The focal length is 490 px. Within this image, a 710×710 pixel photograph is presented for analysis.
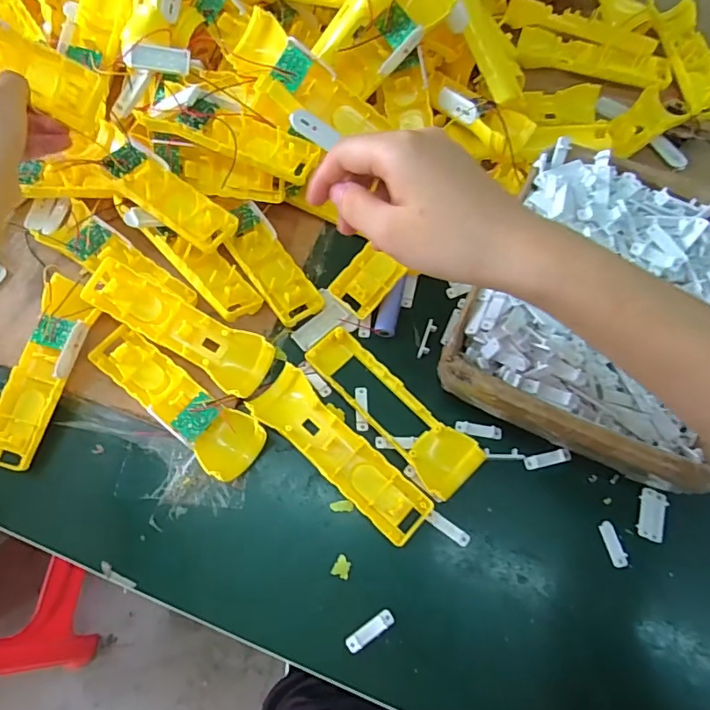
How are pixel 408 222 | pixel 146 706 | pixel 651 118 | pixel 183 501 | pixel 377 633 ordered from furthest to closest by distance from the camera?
pixel 146 706
pixel 651 118
pixel 183 501
pixel 377 633
pixel 408 222

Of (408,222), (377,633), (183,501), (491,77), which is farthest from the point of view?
(491,77)

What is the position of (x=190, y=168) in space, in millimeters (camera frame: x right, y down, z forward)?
(-153, -174, 458)

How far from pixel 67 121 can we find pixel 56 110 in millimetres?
11

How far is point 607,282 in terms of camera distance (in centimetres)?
21.4

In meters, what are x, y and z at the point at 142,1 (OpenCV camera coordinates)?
(-0.194, -0.324, 0.450)

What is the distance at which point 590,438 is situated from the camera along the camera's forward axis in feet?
1.078

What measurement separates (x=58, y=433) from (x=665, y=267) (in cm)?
50.1

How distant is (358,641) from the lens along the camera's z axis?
13.93 inches

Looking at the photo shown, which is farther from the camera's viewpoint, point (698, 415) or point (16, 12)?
point (16, 12)

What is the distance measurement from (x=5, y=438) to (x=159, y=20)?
1.287 ft

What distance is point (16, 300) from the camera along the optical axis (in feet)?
1.497

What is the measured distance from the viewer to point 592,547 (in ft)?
1.238

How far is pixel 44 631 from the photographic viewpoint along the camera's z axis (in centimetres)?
89.6

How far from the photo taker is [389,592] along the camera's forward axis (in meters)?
0.365

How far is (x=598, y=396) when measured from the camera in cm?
36.5

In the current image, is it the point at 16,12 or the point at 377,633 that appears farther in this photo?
the point at 16,12

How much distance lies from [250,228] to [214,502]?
24.2cm

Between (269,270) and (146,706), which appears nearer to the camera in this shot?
(269,270)

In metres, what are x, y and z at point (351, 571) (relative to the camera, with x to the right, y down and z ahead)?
(-0.002, 0.164, 0.372)

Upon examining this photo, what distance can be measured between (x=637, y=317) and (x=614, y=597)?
259mm

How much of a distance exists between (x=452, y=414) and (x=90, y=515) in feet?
0.993

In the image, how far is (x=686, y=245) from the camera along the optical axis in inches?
14.67
